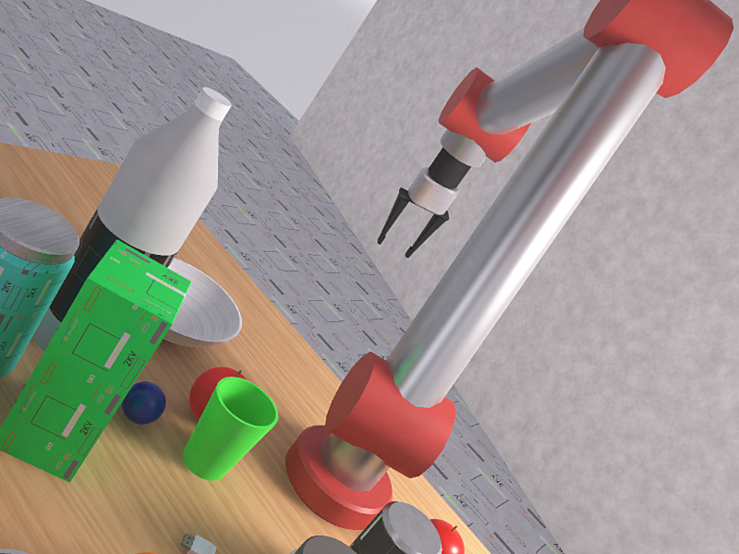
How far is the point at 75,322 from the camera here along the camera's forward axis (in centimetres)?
57.2

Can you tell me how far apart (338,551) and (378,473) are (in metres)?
0.24

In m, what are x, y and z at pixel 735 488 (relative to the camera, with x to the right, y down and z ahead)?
(1.288, 0.745, 2.594)

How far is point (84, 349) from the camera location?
0.58m

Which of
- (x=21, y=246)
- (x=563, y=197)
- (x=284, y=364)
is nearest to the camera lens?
(x=21, y=246)

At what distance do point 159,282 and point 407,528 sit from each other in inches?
12.10

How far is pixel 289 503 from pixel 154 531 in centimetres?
17.3

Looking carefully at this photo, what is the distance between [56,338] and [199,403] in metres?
0.23

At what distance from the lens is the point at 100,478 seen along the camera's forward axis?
0.66m

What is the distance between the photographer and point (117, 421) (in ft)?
2.40

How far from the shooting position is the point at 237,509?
0.73 m

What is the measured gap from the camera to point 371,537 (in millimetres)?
658

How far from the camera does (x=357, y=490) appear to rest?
2.674 ft

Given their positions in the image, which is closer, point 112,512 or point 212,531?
point 112,512

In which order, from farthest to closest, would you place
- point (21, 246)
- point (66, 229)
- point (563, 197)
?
point (563, 197) → point (66, 229) → point (21, 246)

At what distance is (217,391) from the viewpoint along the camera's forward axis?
0.71 meters

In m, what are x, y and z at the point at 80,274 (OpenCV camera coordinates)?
(-0.281, -0.002, 0.718)

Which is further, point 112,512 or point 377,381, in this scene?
point 377,381

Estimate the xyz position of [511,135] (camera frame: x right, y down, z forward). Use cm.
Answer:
(20.8, -20.8, 108.5)

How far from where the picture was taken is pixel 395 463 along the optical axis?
2.595 feet

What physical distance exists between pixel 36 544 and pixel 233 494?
0.21 meters

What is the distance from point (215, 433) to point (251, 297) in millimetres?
418
